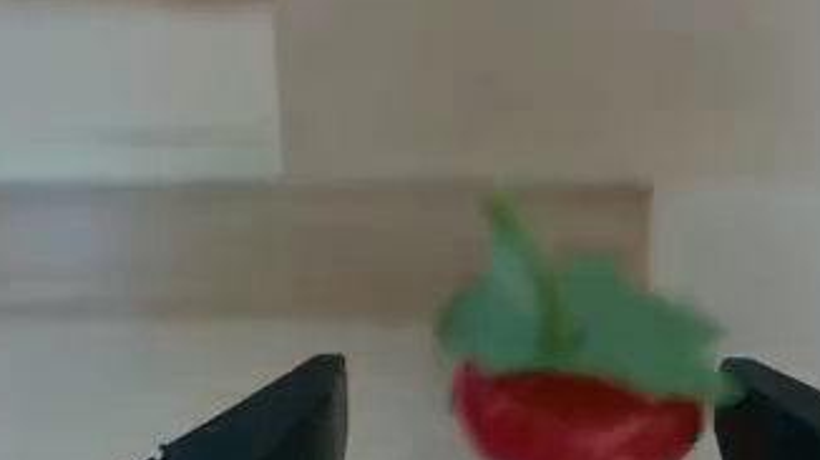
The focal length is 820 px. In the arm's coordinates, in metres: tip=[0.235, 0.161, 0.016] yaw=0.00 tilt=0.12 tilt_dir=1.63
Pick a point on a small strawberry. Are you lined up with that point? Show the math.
Small strawberry: at (579, 405)
Where the gripper would land: (528, 357)
Error right in the picture ≈ 0.008 m
Error up in the picture ≈ -0.006 m
Picture right, in the arm's axes = (cos(yaw), sin(yaw)) = (cos(0.00), sin(0.00)) = (1.000, 0.000)
Picture up, in the arm's axes = (-sin(yaw), cos(yaw)) = (0.000, 1.000)
Move = error right × picture right + error up × picture up = 0.008 × (1.000, 0.000) + (-0.006) × (0.000, 1.000) = (0.008, -0.006) m
Target = tip + move = (0.235, 0.161) + (0.008, -0.006) = (0.243, 0.155) m
Length of the move = √(0.008² + (-0.006)²) = 0.010 m
Lined up (within 0.02 m)? 0.010 < 0.02, so yes
